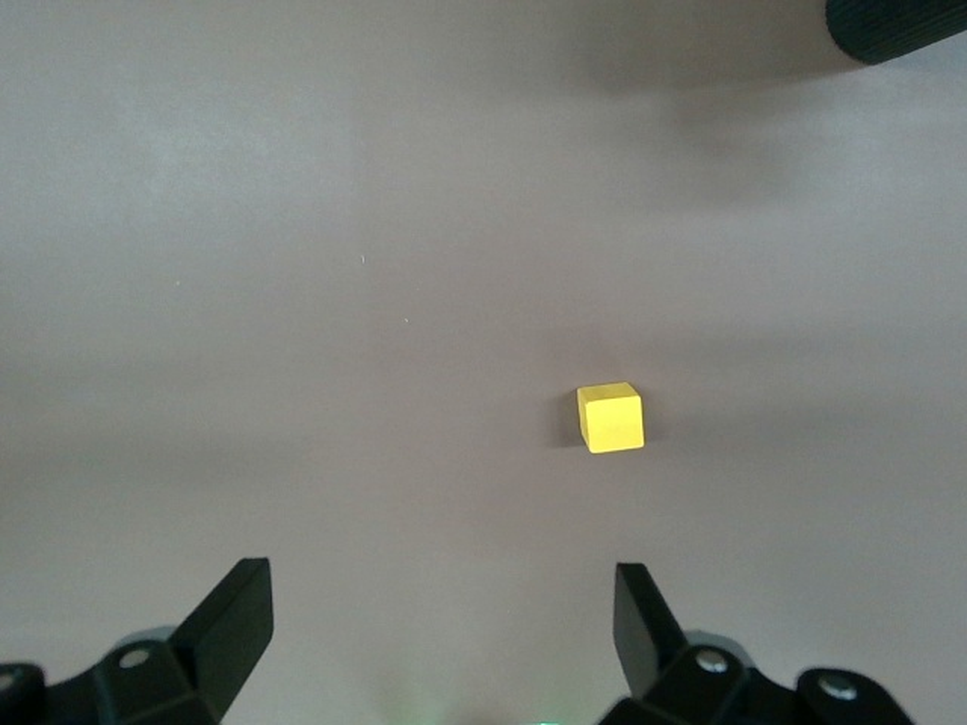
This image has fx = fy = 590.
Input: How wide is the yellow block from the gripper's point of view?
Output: 5.5 centimetres
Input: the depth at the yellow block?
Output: 51.5 centimetres
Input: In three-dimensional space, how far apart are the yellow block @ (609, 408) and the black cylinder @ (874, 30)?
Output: 35.1 centimetres
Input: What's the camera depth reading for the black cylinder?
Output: 43.4 centimetres
